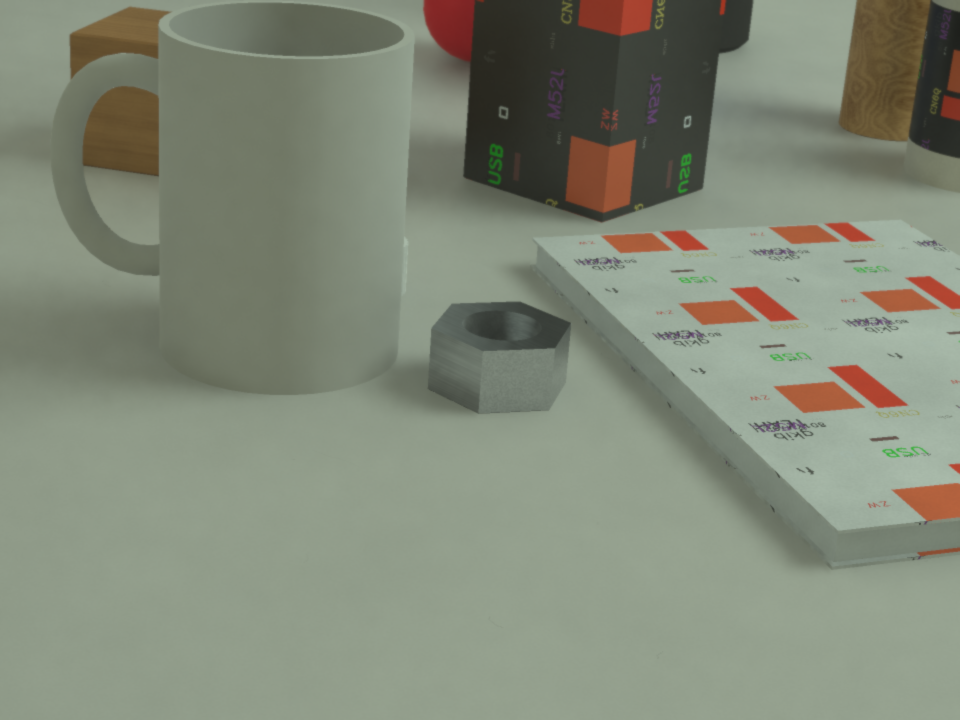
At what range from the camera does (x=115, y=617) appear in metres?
0.42

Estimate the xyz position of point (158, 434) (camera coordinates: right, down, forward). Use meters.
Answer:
(-0.091, 0.021, 0.512)

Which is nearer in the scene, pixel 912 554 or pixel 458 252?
pixel 912 554

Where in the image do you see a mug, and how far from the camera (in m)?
(264, 190), 0.517 m

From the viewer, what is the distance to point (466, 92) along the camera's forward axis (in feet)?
2.90

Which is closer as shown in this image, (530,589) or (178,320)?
(530,589)

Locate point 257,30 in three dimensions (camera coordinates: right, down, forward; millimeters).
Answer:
(-70, -104, 569)

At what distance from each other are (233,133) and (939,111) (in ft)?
1.25

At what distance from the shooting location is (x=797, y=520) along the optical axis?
48.3 cm

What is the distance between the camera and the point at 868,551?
469 mm

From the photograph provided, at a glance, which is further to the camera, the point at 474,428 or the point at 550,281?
the point at 550,281

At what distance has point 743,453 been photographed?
511 millimetres

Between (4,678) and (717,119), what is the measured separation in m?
0.56

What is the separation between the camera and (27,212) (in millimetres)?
679

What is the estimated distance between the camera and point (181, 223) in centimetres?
53.3

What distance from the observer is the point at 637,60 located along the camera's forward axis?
2.284 ft

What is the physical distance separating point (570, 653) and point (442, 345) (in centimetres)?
14.7

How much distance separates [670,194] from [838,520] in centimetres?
29.9
